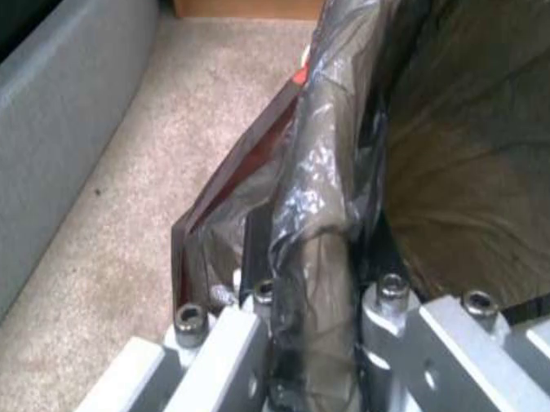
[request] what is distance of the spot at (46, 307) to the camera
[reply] Close to 54.5 centimetres.
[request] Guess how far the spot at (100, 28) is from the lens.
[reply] 67.0 centimetres or so.
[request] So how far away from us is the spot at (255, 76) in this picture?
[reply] Its depth is about 82.4 centimetres.
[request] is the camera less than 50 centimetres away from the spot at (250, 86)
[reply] no
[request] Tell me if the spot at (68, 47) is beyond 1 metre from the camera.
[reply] no
